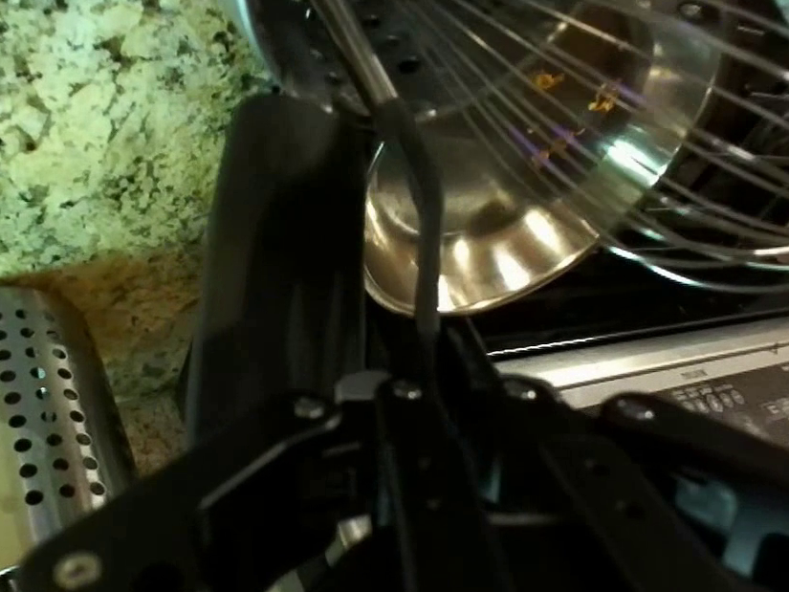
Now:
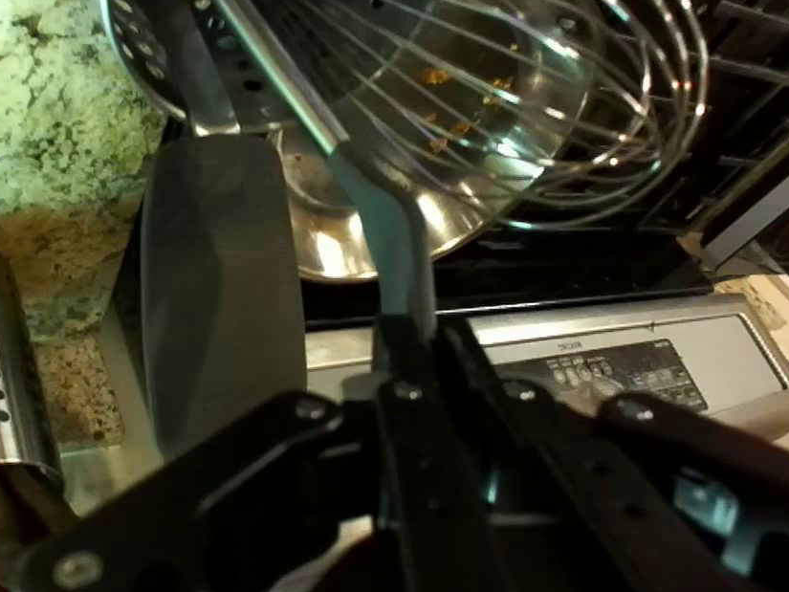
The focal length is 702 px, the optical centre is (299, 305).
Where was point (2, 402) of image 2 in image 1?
[93, 472]
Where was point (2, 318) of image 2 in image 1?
[85, 378]
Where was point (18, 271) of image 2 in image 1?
[94, 325]
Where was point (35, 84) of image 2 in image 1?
[117, 115]
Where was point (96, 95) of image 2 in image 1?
[179, 124]
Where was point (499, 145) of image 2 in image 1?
[611, 148]
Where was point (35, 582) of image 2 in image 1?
on the gripper
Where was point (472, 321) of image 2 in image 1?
[586, 350]
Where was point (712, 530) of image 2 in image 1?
on the gripper
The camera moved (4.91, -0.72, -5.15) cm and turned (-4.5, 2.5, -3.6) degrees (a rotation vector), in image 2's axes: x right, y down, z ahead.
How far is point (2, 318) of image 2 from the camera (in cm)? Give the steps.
Match in image 1: (85, 378)
Lens distortion: small
With the camera's turn undone = (85, 378) rotated by (4.5, -2.5, 3.6) degrees = (50, 309)
Shift in x = 50 - 2 = 48 px
Pixels from centre = 50 - 299 = -249 px
Depth = (focal length × move right - pixels from centre × move ahead) / shift = (702 × 4.91 - (-249) × (-5.15)) / 48 = (3446.82 - 1282.35) / 48 = 2164.47 / 48 = 45.1 cm
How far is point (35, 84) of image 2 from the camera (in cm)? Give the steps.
Match in image 1: (117, 115)
Lens distortion: small
With the camera's turn undone = (117, 115) rotated by (4.5, -2.5, 3.6) degrees = (93, 39)
Shift in x = 93 - 35 = 58 px
Pixels from centre = 93 - 299 = -206 px
Depth = (focal length × move right - pixels from centre × move ahead) / shift = (702 × 4.91 - (-206) × (-5.15)) / 58 = (3446.82 - 1060.9) / 58 = 2385.92 / 58 = 41.1 cm
